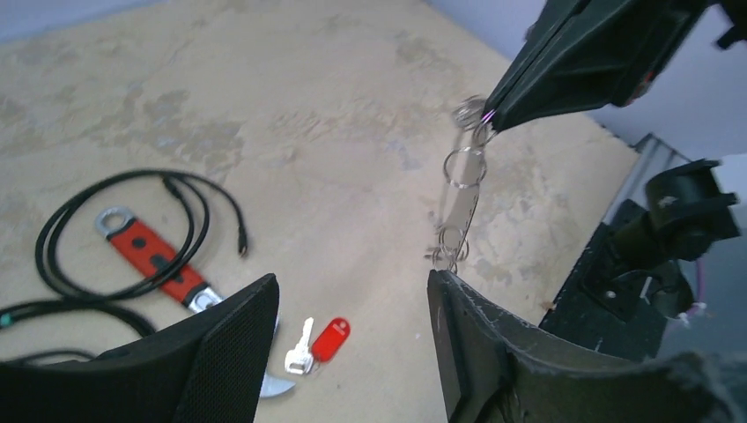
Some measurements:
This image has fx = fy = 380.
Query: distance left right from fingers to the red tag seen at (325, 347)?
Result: 43 millimeters to the left
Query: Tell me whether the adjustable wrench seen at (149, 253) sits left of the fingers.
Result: yes
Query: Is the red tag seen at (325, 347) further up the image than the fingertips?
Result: no
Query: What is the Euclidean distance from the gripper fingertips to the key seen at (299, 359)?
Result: 242 millimeters
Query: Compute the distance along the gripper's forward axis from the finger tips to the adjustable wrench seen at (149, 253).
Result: 132 millimeters
